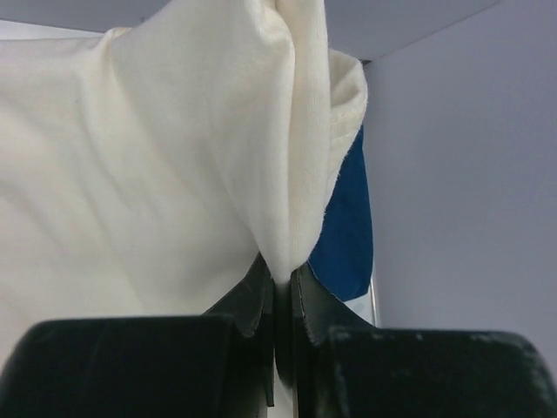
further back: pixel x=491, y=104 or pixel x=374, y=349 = pixel x=491, y=104
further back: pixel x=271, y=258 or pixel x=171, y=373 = pixel x=271, y=258
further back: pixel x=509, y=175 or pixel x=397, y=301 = pixel x=397, y=301
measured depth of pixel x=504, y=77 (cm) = 31.2
